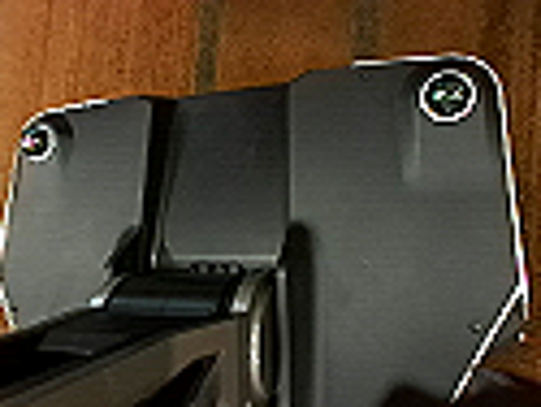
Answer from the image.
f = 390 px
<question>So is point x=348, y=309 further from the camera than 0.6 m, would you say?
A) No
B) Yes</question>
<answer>A)</answer>
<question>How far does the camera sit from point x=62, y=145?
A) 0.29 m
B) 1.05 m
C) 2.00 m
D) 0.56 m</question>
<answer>D)</answer>
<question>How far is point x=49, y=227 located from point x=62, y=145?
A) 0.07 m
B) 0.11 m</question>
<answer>B)</answer>
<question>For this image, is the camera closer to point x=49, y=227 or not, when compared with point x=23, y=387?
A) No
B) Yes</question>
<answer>A)</answer>
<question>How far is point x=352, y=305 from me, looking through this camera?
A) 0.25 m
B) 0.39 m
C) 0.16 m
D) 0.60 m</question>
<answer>B)</answer>
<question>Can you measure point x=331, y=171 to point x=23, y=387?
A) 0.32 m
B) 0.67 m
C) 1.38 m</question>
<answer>A)</answer>
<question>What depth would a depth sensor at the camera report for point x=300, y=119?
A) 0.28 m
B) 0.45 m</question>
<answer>B)</answer>
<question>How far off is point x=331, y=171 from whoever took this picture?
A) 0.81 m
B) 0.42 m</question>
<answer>B)</answer>
